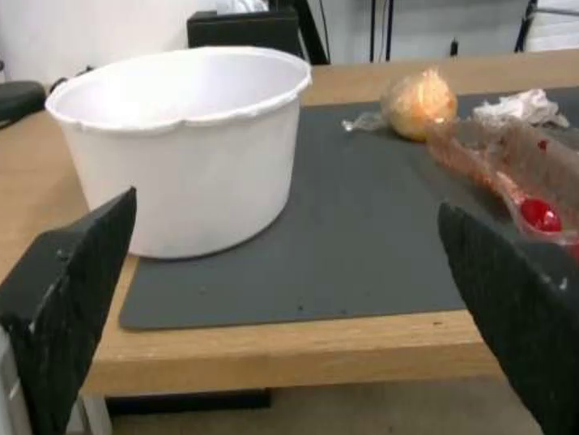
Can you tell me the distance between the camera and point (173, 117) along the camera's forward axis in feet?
1.494

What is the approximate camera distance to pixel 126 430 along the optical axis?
1171 mm

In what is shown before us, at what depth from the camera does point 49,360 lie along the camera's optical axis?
0.076m

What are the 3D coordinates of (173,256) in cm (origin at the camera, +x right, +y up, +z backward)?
(-9.5, -2.4, -31.6)

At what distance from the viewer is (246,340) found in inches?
10.30

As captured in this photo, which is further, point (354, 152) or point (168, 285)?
point (354, 152)

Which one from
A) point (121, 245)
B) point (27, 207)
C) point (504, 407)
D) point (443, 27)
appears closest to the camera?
point (121, 245)

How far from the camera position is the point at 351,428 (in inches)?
45.92

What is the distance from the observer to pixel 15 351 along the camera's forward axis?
7.0 cm

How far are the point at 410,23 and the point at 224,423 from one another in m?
2.759

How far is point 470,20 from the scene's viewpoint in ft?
10.368

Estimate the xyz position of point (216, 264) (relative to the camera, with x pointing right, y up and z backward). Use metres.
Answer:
(-0.059, -0.028, -0.316)

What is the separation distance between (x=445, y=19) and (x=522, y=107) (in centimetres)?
299.1

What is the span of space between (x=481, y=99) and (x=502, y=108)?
0.134 m

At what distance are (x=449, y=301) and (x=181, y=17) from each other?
71.9 centimetres

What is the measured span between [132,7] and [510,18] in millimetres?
3244

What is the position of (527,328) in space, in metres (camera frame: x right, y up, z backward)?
(0.053, -0.019, -0.092)

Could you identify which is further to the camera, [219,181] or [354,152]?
[354,152]

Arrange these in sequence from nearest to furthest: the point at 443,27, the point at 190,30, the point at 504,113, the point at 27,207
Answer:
the point at 27,207
the point at 504,113
the point at 190,30
the point at 443,27

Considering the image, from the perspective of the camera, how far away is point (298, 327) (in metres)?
0.268

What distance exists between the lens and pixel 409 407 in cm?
121.8

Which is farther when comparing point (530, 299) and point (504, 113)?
point (504, 113)

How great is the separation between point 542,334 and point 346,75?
0.699 meters
